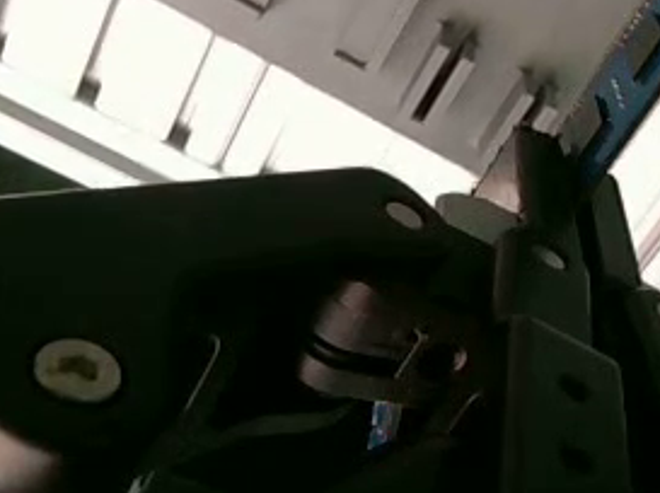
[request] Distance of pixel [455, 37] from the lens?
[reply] around 363 mm
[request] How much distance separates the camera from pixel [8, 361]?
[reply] around 78 mm
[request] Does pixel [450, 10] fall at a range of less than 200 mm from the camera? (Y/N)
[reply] N
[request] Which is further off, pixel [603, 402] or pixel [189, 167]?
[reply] pixel [189, 167]
